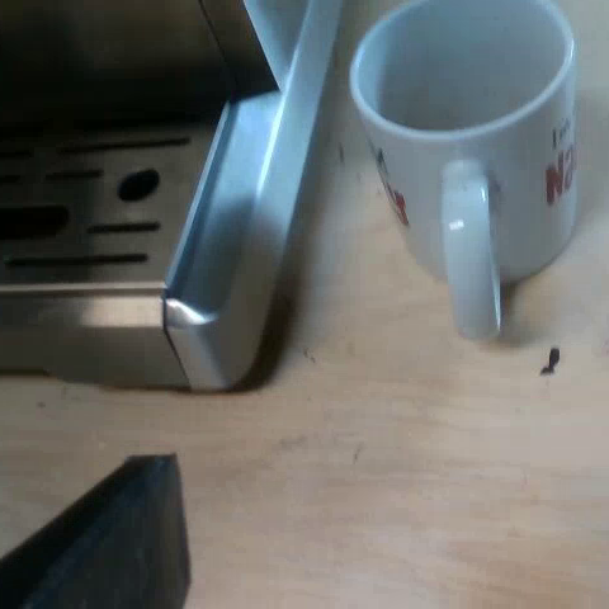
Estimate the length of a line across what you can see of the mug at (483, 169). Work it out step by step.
Actual size ~ 7.8 cm
Opposite edges: (378, 171), (575, 168)
Size in pixels = sqrt((575 - 378)**2 + (171 - 168)**2) = 197 px
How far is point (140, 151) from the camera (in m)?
0.344
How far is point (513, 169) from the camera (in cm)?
27.7
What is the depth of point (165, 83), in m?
0.357
